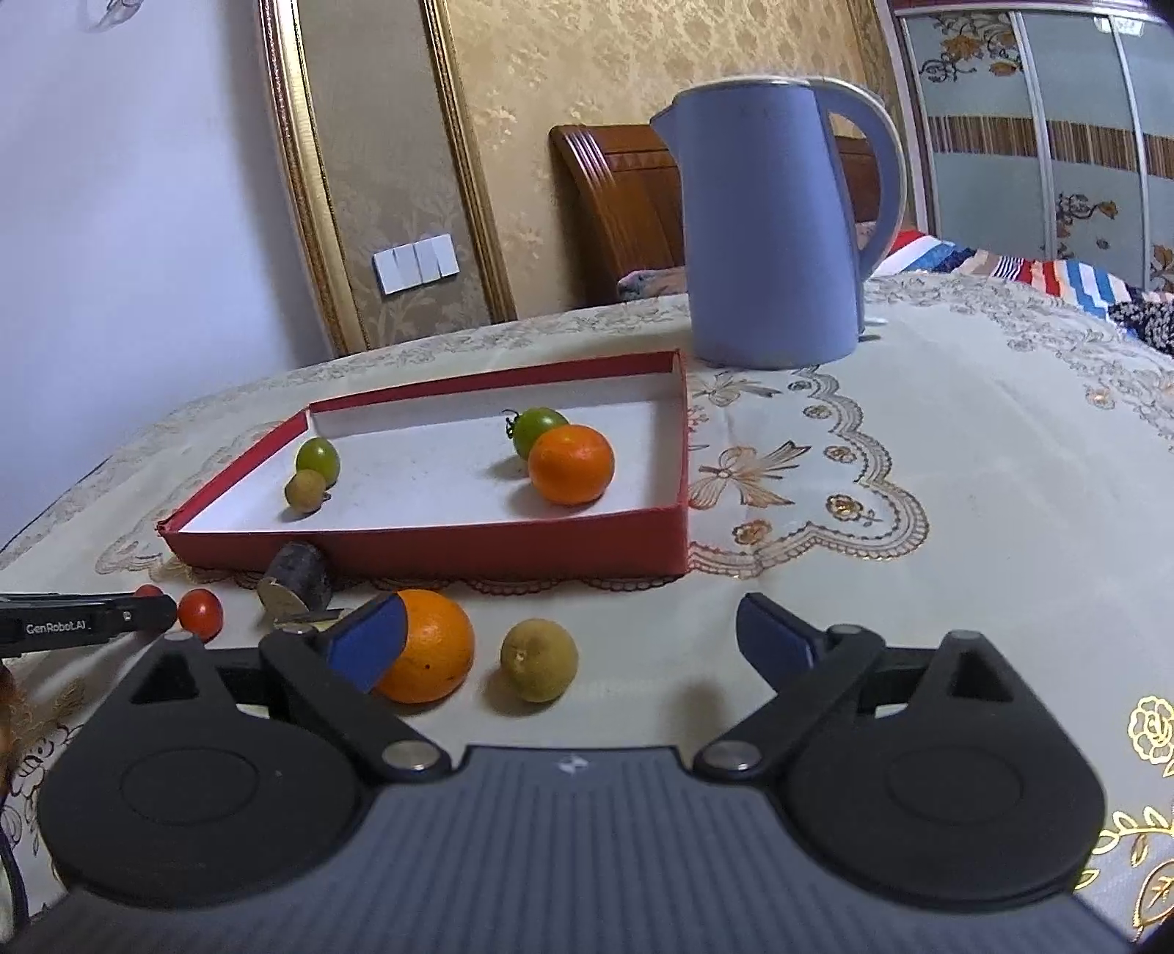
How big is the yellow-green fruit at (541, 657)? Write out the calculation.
Physical size ≈ 2.5 cm
Edge pixels: (505, 676), (574, 642)
Apparent size = √((574 − 505)² + (676 − 642)²) = 77 px
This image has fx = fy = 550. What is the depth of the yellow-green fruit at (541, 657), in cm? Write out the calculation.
Distance from the camera = focal length × physical size / apparent size = 550 × 2.5 / 77 = 17.9 cm
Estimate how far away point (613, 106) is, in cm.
123.8
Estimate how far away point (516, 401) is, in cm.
39.4
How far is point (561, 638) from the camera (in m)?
0.17
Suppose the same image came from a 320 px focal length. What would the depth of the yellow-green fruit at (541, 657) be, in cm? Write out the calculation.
Distance from the camera = focal length × physical size / apparent size = 320 × 2.5 / 77 = 10.4 cm
